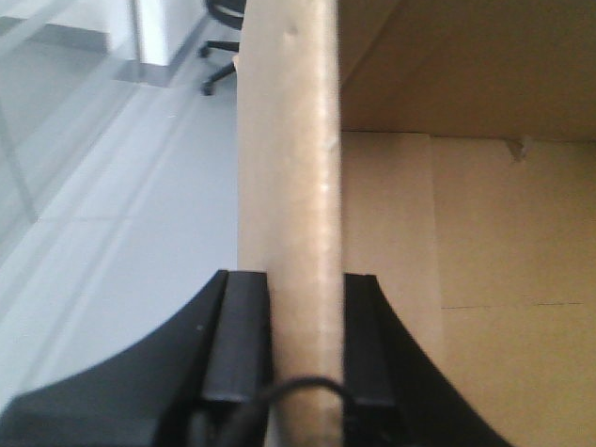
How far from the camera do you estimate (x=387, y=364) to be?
0.08 meters

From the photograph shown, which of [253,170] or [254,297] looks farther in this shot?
[253,170]

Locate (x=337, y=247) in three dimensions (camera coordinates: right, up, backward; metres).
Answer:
(0.007, -0.004, -0.087)

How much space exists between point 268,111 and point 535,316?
0.31 metres

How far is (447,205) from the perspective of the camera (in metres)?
0.35

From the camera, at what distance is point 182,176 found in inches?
58.60

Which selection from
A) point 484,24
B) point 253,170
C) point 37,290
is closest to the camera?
point 253,170

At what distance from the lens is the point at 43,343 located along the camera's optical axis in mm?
1063

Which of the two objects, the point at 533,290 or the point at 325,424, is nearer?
the point at 325,424

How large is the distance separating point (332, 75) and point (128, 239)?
1.25 meters

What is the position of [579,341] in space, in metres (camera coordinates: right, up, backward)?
(0.203, -0.084, -0.348)

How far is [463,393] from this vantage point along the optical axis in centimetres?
33.0

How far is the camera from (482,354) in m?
0.34

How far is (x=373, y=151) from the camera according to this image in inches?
13.66

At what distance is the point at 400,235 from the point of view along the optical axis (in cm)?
33.7

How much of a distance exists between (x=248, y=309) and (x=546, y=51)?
0.719 ft

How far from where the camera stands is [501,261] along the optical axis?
35.5cm

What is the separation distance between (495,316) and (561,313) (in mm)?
52

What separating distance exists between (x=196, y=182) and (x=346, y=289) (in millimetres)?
1421

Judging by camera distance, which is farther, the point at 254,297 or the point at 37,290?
the point at 37,290

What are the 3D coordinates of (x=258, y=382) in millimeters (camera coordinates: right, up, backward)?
(-7, -27, -81)

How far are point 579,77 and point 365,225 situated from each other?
0.508ft

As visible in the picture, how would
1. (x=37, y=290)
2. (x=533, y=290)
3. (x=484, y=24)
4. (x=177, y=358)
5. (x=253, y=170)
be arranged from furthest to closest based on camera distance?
(x=37, y=290), (x=533, y=290), (x=484, y=24), (x=253, y=170), (x=177, y=358)
